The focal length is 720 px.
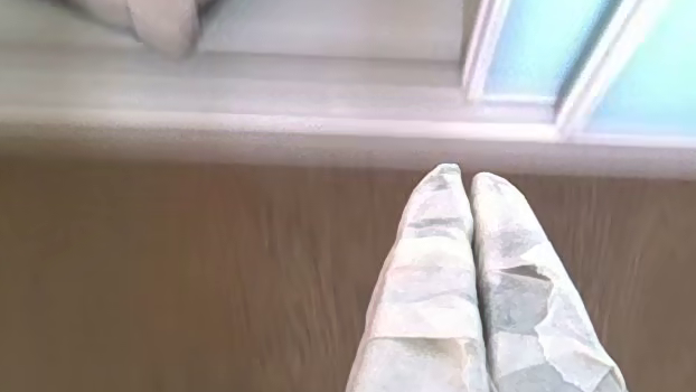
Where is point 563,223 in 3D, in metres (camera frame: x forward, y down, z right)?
(0.797, 0.031, 0.242)

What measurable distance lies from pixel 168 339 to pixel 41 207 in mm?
208

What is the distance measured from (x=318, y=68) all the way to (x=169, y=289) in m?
0.286

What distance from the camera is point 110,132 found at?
79.4 centimetres

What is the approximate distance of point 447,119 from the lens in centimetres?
76.8

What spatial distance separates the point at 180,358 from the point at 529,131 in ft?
1.432

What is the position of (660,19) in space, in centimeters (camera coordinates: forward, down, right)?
(57.8, -14.3, 25.4)

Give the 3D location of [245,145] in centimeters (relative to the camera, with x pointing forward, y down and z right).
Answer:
(80.8, -5.5, -11.1)

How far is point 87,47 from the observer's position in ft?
2.635

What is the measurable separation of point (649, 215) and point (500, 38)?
289 mm

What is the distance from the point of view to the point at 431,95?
0.785 m

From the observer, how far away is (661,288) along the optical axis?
77.2 centimetres

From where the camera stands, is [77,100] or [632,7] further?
[77,100]

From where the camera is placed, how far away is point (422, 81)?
2.595 ft

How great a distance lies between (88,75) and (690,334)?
2.307 ft

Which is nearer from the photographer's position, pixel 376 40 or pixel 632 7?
pixel 632 7

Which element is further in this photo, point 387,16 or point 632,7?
point 387,16

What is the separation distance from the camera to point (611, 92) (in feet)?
2.245

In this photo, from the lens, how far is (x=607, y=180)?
2.681ft

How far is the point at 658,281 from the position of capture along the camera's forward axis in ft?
2.541

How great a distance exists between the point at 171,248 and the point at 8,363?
7.87 inches
